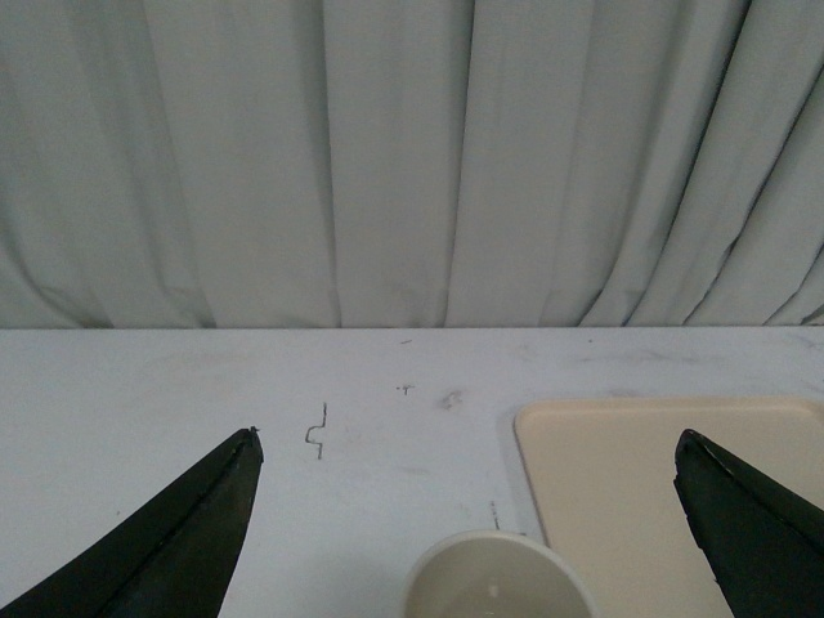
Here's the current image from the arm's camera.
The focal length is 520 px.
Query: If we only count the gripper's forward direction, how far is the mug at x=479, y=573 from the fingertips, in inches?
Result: 3.8 inches.
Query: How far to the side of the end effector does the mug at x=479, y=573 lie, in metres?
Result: 0.029 metres to the right.
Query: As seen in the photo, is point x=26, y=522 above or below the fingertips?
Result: Below.
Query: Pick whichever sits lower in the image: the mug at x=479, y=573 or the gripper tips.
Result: The mug at x=479, y=573.
